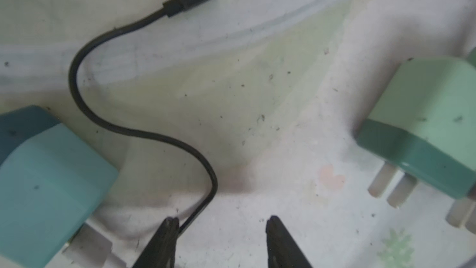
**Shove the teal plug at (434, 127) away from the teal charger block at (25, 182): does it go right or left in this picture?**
right

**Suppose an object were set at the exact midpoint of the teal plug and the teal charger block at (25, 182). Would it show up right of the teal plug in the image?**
no

